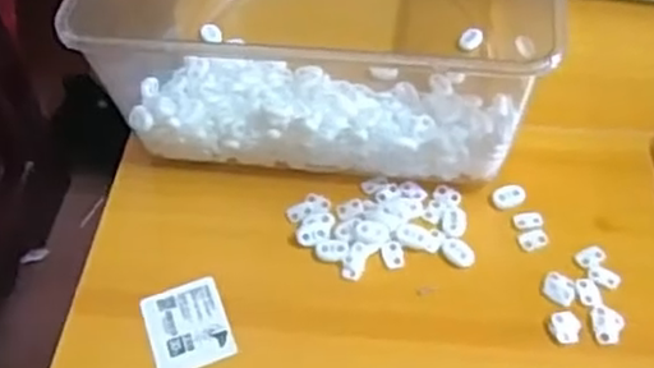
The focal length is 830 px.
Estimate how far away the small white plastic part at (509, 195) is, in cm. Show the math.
Edges: (491, 196), (526, 196)
Real size ≈ 2.4 cm
Size in pixels = 526 - 491 = 35 px
Depth = focal length * real size / size in pixels = 830 * 2.4 / 35 = 56.9 cm
